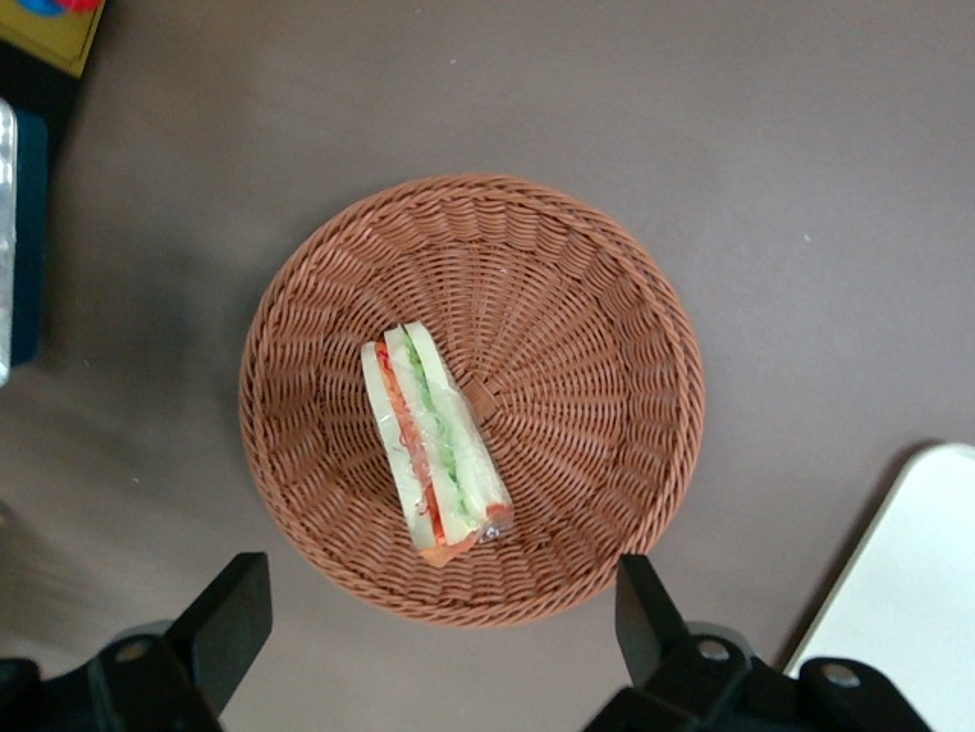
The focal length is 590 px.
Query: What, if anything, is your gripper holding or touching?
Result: My gripper is open and isn't holding anything.
Query: Can you tell me whether the round brown wicker basket @ 610,304 or the sandwich @ 436,443 is closer to the camera?
Result: the sandwich
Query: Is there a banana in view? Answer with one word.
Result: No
Query: I'm about to grab the round brown wicker basket @ 610,304. How wide is it?
Result: 29.1 cm
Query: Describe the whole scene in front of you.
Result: A round brown wicker basket sits on a plain grey surface, with a wrapped sandwich wedge lying inside it. The two black jaws of the gripper are spread apart at the bottom of the view. A white object with a rounded corner is partly visible at the lower right, and parts of blue, silver and yellow objects show along the left edge.
